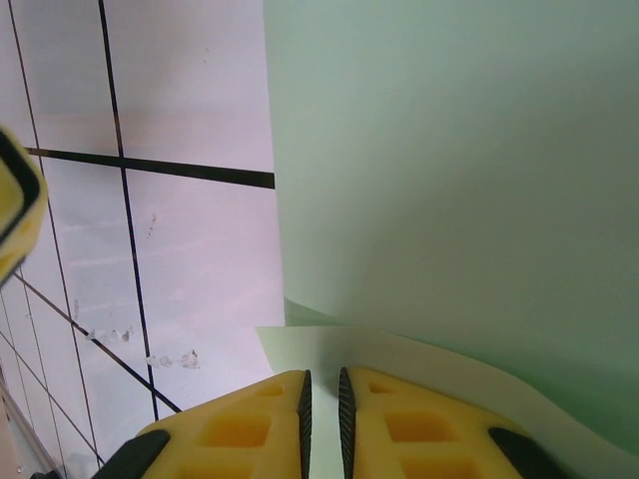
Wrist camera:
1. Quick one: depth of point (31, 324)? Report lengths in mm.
318
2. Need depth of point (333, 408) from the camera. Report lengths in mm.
99
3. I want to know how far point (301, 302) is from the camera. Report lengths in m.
0.099
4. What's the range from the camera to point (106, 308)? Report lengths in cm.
19.3
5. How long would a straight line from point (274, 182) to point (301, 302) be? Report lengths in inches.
1.2
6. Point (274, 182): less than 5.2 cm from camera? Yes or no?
no
